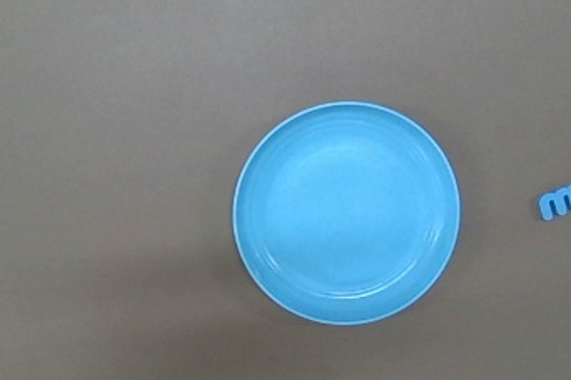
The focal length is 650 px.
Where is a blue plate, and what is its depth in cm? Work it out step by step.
Location: (348, 204)
Endpoints: (267, 293), (426, 134)
Apparent span = √((426 − 267)² + (293 − 134)²) = 225 px
Real span ≈ 19.7 cm
Distance = focal length × real span ÷ apparent span = 650 × 19.7 ÷ 225 = 56.9 cm
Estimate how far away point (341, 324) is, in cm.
57.5
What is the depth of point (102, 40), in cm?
56.6
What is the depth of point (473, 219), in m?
0.588
